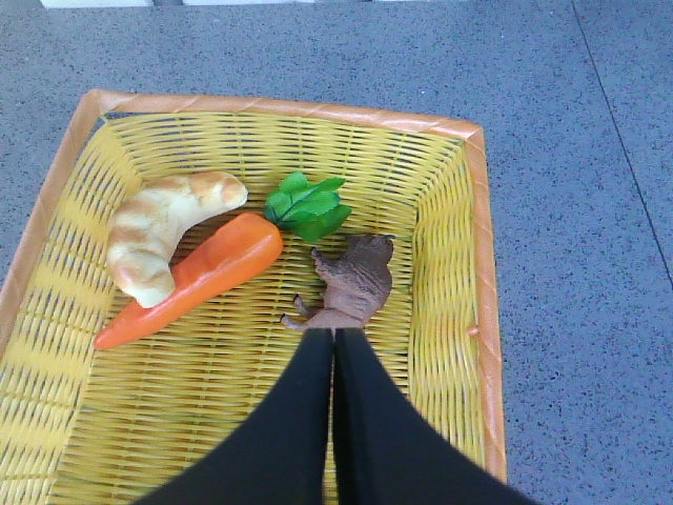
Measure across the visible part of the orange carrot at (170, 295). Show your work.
Real span: about 14.3 cm
Opposite edges: (94, 347), (275, 226)
Span in the image = sqrt((275 - 94)^2 + (347 - 226)^2) = 218 px
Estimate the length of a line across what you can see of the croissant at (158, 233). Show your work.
Real span: about 10.3 cm
Opposite edges: (117, 285), (209, 171)
Span in the image = sqrt((209 - 117)^2 + (285 - 171)^2) = 146 px
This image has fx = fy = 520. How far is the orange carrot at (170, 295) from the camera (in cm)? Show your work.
Depth = focal length * real span / span in the image = 520 * 14.3 / 218 = 34.1 cm
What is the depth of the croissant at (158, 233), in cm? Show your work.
Depth = focal length * real span / span in the image = 520 * 10.3 / 146 = 36.7 cm
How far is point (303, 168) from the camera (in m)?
0.397
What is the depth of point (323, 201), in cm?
37.4
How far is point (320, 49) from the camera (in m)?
0.479
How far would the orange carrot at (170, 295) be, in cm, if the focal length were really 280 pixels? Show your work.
Depth = focal length * real span / span in the image = 280 * 14.3 / 218 = 18.4 cm
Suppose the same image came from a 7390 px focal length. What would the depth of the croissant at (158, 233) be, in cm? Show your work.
Depth = focal length * real span / span in the image = 7390 * 10.3 / 146 = 521.3 cm
